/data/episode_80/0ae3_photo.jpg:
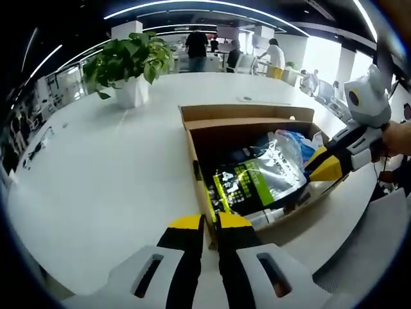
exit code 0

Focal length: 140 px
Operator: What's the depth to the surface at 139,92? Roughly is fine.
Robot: 43 centimeters
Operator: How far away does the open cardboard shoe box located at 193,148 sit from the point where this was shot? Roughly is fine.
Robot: 17 centimeters
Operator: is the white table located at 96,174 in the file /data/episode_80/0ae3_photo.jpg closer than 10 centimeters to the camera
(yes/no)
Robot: No
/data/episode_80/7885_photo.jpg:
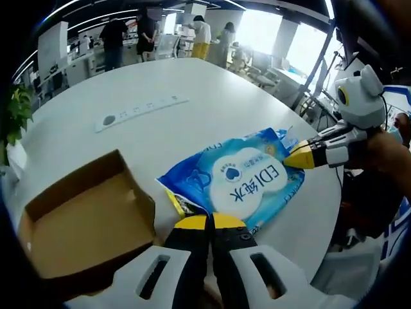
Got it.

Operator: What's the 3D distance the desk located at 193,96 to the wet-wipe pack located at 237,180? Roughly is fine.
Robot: 36 centimeters
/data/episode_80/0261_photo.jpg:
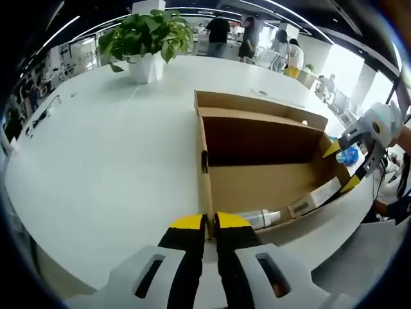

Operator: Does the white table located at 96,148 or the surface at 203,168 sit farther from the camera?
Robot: The white table located at 96,148
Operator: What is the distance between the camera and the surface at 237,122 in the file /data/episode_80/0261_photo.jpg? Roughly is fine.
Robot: 19 centimeters
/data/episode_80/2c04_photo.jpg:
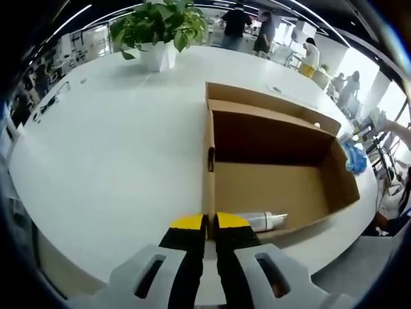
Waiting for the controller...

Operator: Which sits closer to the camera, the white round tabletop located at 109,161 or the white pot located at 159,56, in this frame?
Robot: The white round tabletop
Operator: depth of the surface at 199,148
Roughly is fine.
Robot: 25 centimeters
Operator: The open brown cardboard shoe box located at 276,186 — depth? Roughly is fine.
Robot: 22 centimeters
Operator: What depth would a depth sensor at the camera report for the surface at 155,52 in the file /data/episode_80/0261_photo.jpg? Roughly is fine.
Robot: 34 centimeters
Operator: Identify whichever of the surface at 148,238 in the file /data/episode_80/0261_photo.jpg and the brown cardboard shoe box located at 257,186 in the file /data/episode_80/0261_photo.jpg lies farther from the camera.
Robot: The brown cardboard shoe box located at 257,186 in the file /data/episode_80/0261_photo.jpg
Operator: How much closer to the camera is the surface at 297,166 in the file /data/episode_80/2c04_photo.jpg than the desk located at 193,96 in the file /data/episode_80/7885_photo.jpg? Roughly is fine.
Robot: 17 centimeters
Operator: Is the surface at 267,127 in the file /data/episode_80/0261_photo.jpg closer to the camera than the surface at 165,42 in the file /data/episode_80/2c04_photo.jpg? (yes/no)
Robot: Yes
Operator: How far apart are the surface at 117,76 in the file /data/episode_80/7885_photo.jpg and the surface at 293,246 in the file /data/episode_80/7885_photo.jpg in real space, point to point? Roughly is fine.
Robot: 88 centimeters
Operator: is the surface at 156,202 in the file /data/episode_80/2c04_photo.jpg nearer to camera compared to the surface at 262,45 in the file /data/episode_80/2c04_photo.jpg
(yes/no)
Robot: Yes
